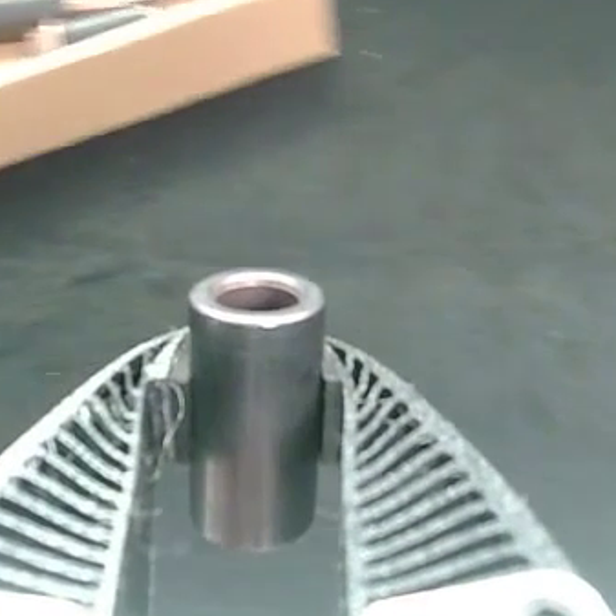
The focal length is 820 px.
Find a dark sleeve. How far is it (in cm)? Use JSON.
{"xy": [256, 430], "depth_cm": 11.8}
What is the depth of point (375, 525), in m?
0.090
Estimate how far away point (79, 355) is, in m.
0.255
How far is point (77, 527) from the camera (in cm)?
8.6
